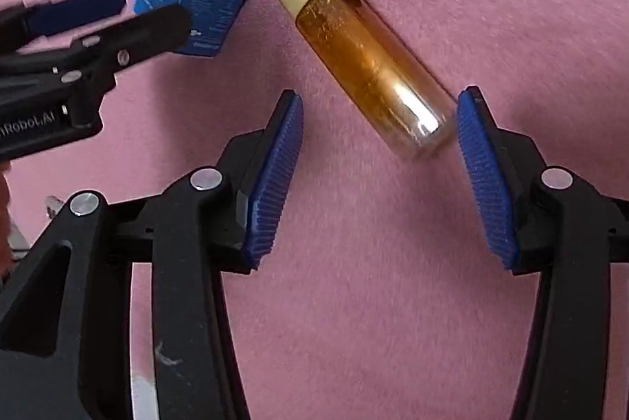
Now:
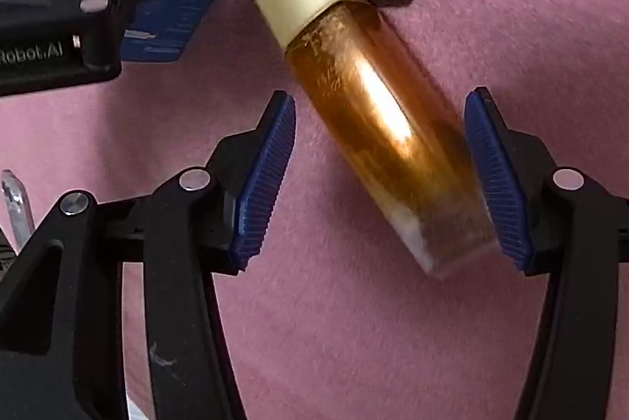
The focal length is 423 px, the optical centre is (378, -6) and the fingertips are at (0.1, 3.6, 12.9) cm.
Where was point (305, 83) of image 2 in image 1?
[310, 39]
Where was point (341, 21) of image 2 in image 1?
out of view
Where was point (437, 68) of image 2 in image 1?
[399, 26]
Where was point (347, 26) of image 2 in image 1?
out of view
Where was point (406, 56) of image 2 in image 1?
[379, 21]
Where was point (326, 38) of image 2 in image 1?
[321, 5]
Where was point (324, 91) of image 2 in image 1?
[322, 40]
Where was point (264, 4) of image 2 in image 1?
out of view
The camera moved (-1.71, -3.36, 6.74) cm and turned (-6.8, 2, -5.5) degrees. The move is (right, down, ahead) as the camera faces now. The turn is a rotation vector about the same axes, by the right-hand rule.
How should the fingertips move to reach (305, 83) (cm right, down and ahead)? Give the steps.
Same point in image 1: (310, 39)
Lens distortion: small
Without the rotation = (310, 39) rotated by (6.8, -2, 5.5) degrees = (294, -19)
Parallax in y = -19 - 83 = -102 px
Pixels from centre = -19 - (-6) = -13 px
Depth = (focal length * move down - pixels from centre * move ahead) / parallax = (423 * (-3.36) - (-13) * 6.74) / (-102) = (-1421.28 - (-87.62)) / (-102) = -1333.66 / (-102) = 13.1 cm
Right of the camera = (x - centre x) * depth / focal length = (305 - 378) * 13.1 / 423 = -2.3 cm
Down from the camera = (y - centre y) * depth / focal length = (83 - (-6)) * 13.1 / 423 = 2.8 cm
Offset = (right, down, depth) - fingertips = (-2.3, 2.8, 13.1) - (0.1, 3.6, 12.9) = (-2.4, -0.8, 0.2) cm
Between the fingers? maybe
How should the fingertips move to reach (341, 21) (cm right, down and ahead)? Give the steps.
Same point in image 1: out of view, so can't triangulate
Depth by eye ~ 11.9 cm
Right of the camera = (x - centre x) * depth / focal length = (341 - 378) * 11.9 / 423 = -1.0 cm
Down from the camera = (y - centre y) * depth / focal length = (21 - (-6)) * 11.9 / 423 = 0.8 cm
Offset = (right, down, depth) - fingertips = (-1.0, 0.8, 11.9) - (0.1, 3.6, 12.9) = (-1.1, -2.8, -1.0) cm
Between the fingers? no
